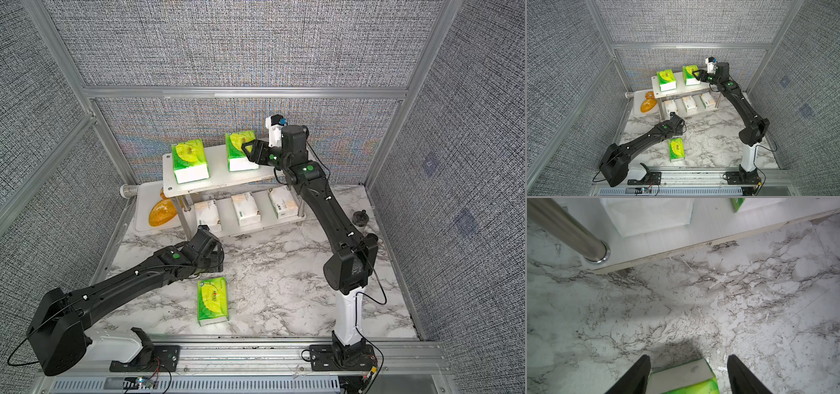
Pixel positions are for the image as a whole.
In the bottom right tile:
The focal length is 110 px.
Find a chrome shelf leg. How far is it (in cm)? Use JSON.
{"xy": [569, 230], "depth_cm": 8.9}
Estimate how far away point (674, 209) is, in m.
0.12
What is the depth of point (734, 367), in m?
0.08
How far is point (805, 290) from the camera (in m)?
0.24
